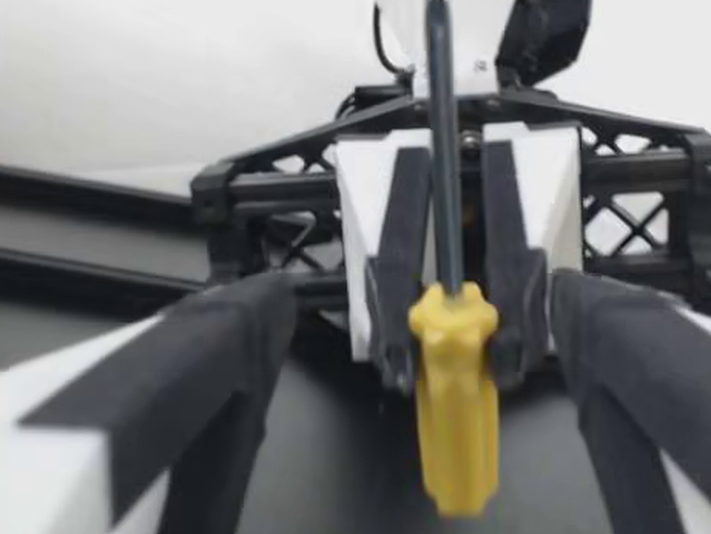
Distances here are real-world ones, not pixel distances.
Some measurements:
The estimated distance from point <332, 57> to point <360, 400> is 401 millimeters.
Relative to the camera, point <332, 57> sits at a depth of 897 millimeters.
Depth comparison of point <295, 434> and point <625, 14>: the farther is point <625, 14>.
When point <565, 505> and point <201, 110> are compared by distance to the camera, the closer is point <565, 505>.
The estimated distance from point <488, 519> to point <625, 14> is 478 millimeters.
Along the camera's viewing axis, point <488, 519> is 507 millimeters out.
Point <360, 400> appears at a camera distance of 603 millimeters.
